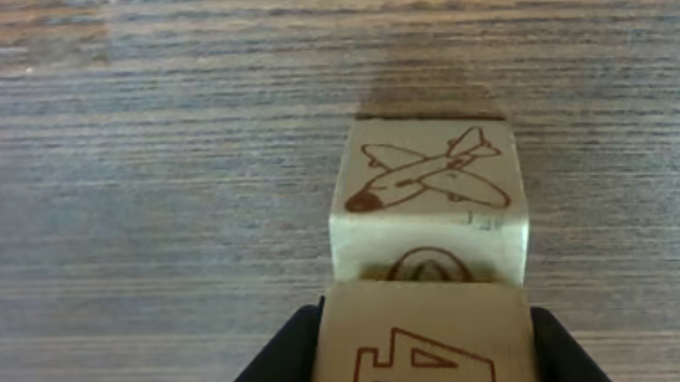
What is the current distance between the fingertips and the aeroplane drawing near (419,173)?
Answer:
2.6cm
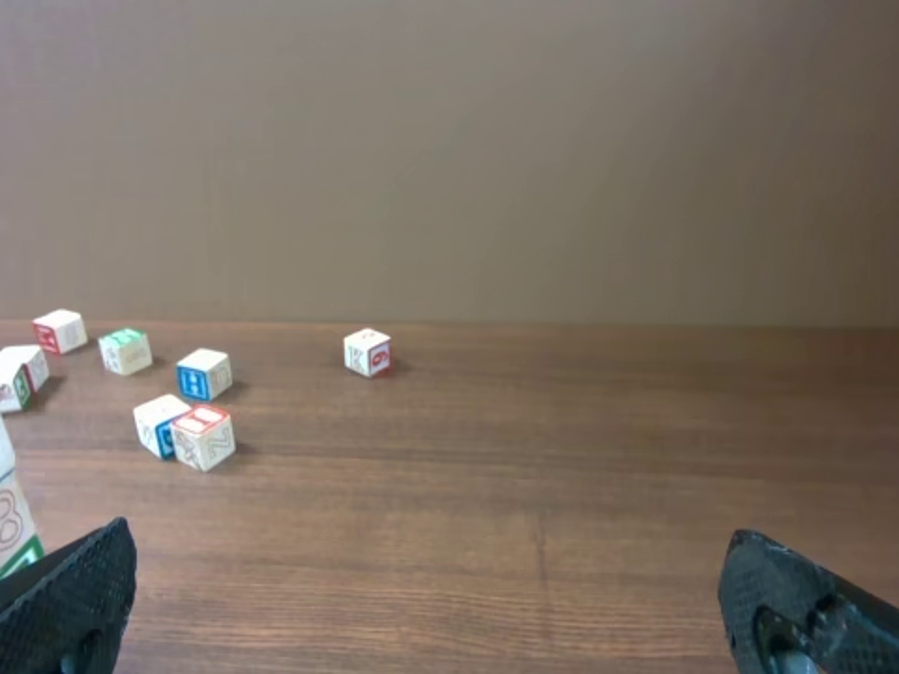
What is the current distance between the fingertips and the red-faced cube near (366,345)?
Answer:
43.5cm
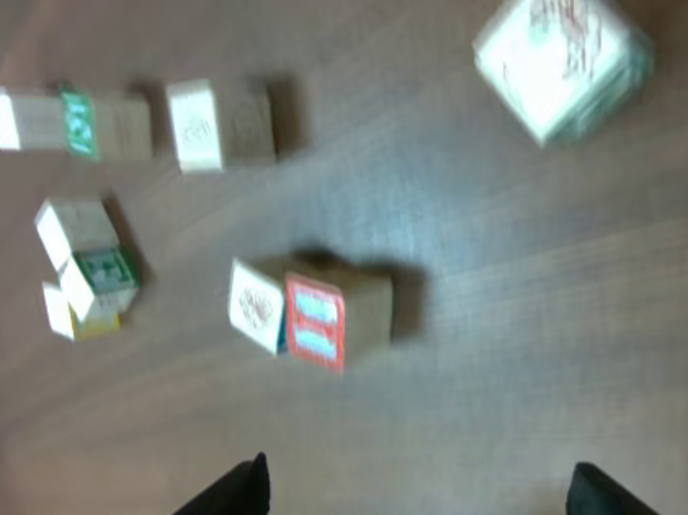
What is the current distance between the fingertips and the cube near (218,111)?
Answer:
17.4cm
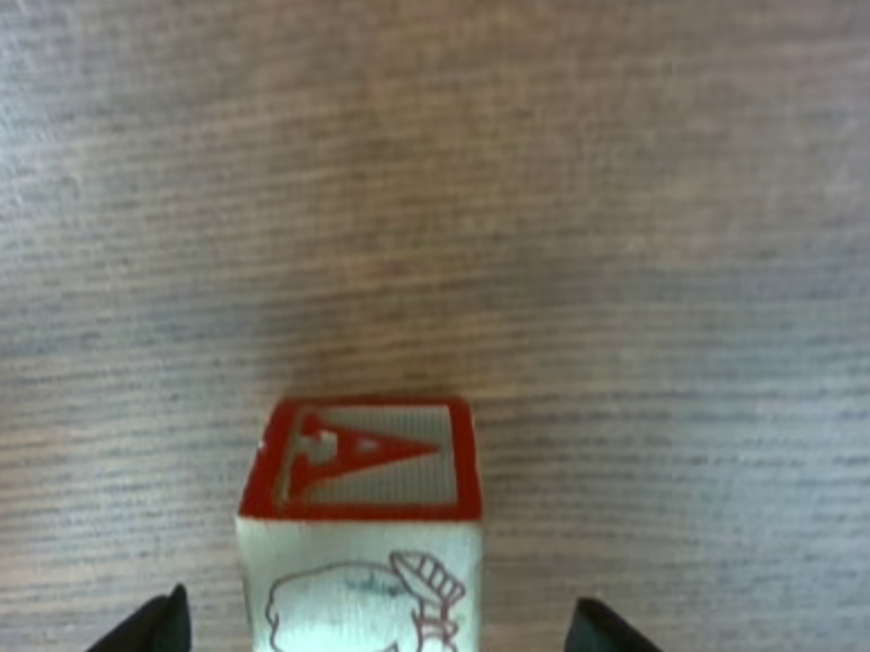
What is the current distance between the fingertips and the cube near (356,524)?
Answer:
2.2cm
